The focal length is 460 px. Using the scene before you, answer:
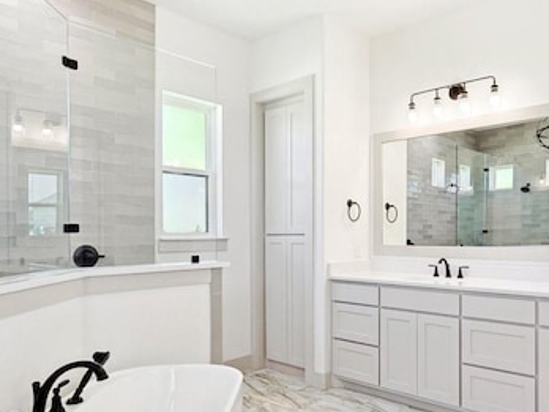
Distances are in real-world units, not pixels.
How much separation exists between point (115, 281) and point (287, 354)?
6.37 feet

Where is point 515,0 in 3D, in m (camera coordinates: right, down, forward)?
(1.72, -1.46, 3.23)

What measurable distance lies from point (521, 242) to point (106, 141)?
2.94 meters

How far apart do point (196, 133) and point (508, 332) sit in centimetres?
286

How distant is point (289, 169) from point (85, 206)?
66.4 inches

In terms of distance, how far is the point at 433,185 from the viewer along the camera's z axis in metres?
3.71

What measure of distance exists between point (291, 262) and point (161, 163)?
1321 millimetres

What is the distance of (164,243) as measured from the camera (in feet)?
12.0

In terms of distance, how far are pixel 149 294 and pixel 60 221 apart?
64cm

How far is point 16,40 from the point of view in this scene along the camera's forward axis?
2.60 m

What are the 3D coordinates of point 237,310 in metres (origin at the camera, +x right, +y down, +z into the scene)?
(-0.31, 0.95, 4.16)

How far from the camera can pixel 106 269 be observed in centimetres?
266

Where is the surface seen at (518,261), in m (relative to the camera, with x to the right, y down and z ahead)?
(1.75, 0.39, 3.06)

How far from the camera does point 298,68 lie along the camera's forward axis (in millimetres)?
4044

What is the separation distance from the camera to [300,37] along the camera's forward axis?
406 cm

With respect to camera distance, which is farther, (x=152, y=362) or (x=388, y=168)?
(x=388, y=168)

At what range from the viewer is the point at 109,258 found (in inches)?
123

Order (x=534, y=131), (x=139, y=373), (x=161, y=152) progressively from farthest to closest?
(x=161, y=152) → (x=534, y=131) → (x=139, y=373)

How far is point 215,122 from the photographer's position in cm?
417

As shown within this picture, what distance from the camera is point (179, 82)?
3795 millimetres

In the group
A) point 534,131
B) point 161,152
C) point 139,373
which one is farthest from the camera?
point 161,152

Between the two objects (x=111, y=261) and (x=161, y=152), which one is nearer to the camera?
(x=111, y=261)
